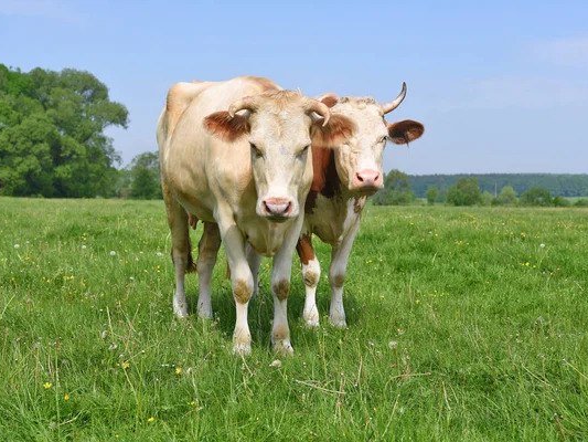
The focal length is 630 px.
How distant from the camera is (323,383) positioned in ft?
13.3

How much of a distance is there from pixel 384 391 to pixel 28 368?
2.26m

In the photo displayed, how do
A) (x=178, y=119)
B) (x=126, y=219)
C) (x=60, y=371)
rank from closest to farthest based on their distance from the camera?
(x=60, y=371), (x=178, y=119), (x=126, y=219)

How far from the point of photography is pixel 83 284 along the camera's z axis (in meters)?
6.91

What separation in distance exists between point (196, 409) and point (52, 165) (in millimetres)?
61053

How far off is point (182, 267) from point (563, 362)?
4.11 m

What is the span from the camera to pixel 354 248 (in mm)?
10082

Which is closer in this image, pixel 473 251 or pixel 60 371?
pixel 60 371

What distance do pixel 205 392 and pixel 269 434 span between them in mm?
651

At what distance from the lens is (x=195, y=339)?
197 inches

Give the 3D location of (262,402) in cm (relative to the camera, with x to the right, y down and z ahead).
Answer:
(-19, 108, 373)

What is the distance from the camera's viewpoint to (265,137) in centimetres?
454

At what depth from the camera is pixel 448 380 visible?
4.14 metres

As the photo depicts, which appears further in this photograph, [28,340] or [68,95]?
[68,95]

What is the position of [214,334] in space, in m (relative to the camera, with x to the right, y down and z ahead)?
(-0.66, 0.94, 5.20)

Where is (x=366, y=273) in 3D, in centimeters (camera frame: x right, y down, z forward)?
(98, 70, 844)

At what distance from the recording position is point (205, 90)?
6.67 metres

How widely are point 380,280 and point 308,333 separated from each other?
2.56 m

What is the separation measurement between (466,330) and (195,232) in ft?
25.8

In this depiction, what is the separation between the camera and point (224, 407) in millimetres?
3749

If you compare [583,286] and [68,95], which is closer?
[583,286]

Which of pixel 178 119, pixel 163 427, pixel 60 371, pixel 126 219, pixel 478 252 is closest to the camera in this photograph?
pixel 163 427

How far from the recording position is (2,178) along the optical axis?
56515 mm
